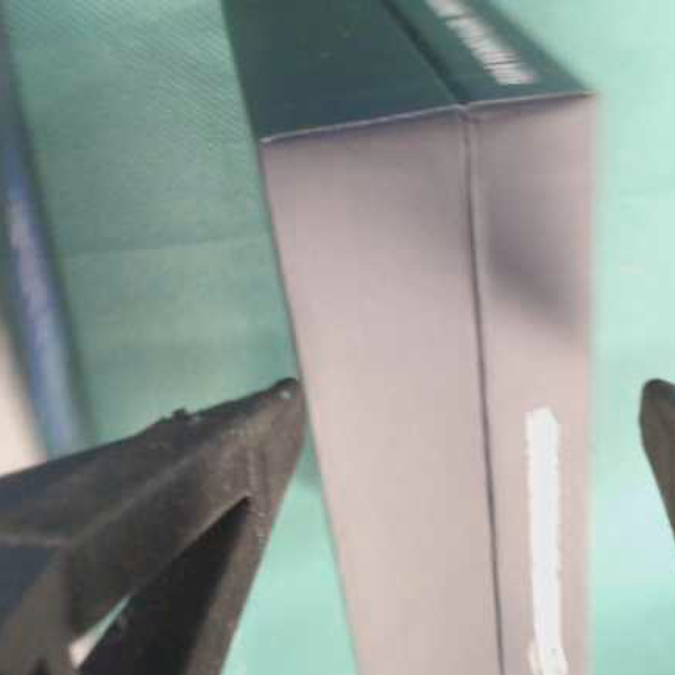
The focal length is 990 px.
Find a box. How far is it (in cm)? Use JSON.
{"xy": [424, 136], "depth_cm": 15.0}
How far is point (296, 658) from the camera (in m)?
0.344
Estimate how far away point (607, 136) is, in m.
0.270
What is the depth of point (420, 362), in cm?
17.2
